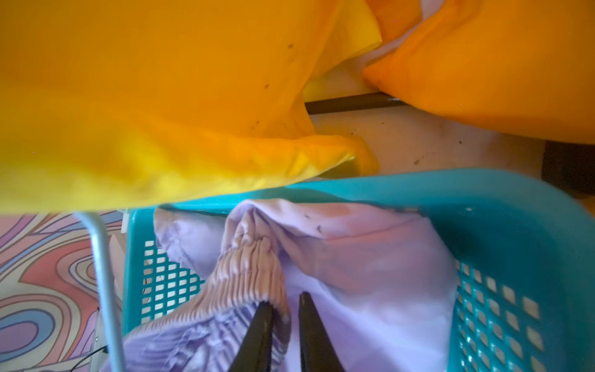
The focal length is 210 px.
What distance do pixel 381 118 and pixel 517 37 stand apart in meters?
0.095

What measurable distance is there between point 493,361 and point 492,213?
0.269ft

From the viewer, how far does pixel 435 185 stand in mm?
89

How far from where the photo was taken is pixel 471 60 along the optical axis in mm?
124

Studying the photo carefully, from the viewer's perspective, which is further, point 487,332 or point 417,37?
point 417,37

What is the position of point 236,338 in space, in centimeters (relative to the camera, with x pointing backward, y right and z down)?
(-9.7, -2.4, 6.6)

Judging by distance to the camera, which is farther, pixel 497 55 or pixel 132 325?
pixel 132 325

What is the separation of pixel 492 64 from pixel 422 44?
51 mm

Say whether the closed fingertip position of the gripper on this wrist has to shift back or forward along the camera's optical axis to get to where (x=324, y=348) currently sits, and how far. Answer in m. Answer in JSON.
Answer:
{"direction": "back", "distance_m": 0.036}

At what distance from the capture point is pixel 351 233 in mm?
111

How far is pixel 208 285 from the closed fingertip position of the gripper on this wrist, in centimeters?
4.0

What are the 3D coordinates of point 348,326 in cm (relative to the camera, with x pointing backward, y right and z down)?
(-11.7, 3.4, 7.4)

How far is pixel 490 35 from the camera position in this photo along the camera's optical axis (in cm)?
11.6

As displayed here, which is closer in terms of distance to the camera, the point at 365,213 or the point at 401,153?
the point at 365,213

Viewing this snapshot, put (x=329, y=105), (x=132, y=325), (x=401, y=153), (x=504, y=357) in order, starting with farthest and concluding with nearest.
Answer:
(x=132, y=325) > (x=329, y=105) > (x=401, y=153) > (x=504, y=357)

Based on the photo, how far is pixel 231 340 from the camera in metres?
0.098

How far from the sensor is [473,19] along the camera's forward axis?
0.410ft

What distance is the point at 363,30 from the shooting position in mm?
175

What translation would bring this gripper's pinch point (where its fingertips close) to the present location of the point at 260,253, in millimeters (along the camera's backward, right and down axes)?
(-5, -14, -20)

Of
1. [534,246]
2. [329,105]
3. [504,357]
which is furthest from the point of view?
[329,105]

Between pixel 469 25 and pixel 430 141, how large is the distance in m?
0.074

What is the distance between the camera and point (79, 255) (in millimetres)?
520

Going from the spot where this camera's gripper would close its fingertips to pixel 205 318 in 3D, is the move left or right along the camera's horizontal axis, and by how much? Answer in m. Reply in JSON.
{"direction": "left", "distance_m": 0.038}

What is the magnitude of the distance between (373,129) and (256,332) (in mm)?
185

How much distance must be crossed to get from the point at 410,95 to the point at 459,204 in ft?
0.318

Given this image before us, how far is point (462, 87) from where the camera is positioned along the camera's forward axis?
12.8cm

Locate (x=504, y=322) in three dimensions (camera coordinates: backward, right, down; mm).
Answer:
(-101, 106, 62)
